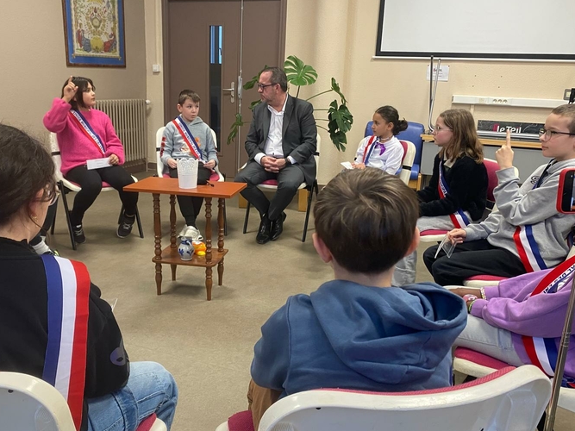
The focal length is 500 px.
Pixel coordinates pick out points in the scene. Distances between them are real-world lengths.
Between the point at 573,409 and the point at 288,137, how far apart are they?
3.04 metres

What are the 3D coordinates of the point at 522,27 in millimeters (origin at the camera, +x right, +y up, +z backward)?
(2175, 1743, -4721)

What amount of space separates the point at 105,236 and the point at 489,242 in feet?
8.98

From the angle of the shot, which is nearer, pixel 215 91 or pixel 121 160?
pixel 121 160

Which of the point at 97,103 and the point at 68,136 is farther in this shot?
the point at 97,103

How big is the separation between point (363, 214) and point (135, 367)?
662 millimetres

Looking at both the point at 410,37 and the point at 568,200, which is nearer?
the point at 568,200

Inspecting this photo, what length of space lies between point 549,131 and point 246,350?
1.57 metres

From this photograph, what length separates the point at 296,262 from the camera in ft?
11.1

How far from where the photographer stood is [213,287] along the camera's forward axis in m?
2.92

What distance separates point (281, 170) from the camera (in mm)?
3867

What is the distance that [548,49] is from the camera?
15.4 ft

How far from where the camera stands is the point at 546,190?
1911 mm

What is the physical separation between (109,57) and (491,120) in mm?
4030

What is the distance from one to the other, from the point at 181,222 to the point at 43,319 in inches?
131

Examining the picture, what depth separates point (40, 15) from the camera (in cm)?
448

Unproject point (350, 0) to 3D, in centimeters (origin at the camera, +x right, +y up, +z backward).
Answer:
(64, 219, -513)

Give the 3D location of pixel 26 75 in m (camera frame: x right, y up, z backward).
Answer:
(-2.35, 1.26, -4.42)

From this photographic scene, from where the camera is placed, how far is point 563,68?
4715 millimetres

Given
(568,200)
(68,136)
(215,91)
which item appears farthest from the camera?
(215,91)

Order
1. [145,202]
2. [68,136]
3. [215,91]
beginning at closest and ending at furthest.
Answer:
[68,136]
[145,202]
[215,91]

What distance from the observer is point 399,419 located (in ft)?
2.19

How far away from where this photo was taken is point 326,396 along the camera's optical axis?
0.64 meters
